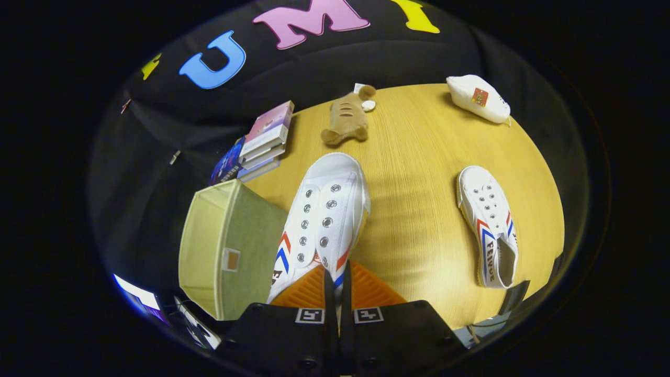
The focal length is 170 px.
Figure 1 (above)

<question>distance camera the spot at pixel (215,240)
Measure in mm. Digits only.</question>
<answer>338</answer>
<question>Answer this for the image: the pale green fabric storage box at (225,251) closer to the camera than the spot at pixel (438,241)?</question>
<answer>Yes.</answer>
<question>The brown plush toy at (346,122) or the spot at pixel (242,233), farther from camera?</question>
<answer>brown plush toy at (346,122)</answer>
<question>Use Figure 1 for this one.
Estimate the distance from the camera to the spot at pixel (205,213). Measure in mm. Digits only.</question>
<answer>319</answer>
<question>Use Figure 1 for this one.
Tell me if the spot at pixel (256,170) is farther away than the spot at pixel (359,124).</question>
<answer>Yes.</answer>
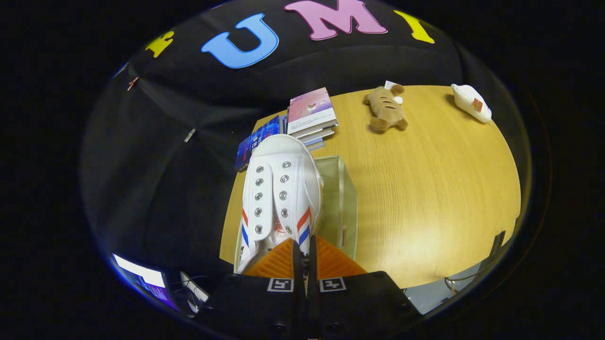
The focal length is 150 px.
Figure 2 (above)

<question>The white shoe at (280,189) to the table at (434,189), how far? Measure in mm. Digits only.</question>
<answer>361</answer>
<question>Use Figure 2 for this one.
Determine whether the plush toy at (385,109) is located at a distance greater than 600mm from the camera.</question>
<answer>No.</answer>
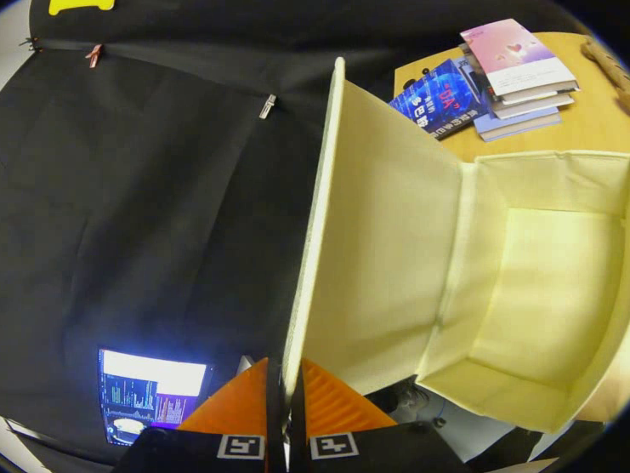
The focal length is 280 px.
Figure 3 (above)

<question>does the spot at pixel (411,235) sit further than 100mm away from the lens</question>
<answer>Yes.</answer>
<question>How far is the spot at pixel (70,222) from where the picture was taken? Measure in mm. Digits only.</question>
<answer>568</answer>
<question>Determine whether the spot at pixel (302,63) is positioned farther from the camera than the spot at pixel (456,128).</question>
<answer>Yes.</answer>
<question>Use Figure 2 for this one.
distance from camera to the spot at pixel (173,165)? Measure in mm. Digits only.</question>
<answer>649</answer>
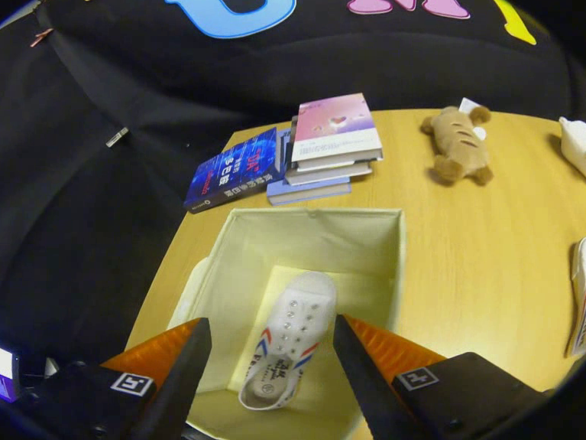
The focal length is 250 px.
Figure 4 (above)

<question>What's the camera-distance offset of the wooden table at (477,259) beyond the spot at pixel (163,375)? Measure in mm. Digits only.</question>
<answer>228</answer>
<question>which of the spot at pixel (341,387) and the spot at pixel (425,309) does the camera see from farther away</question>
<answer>spot at pixel (425,309)</answer>
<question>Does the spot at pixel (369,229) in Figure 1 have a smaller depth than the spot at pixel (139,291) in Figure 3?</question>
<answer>Yes.</answer>
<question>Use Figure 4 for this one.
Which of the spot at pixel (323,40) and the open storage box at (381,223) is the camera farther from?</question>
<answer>spot at pixel (323,40)</answer>
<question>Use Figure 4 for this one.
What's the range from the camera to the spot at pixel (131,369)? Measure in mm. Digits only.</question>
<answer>69</answer>
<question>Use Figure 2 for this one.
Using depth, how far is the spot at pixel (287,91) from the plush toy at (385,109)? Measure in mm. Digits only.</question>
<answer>509</answer>
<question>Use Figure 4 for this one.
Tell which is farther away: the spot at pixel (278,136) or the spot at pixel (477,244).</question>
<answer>spot at pixel (278,136)</answer>
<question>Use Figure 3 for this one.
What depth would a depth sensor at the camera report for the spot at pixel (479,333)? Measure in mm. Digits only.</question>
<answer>339</answer>
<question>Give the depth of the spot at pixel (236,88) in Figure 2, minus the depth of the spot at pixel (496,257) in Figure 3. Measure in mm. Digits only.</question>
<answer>301</answer>
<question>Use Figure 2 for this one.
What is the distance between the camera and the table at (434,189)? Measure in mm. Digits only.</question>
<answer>279</answer>
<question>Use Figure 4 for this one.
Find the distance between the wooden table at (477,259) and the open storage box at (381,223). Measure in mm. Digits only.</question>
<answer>219</answer>
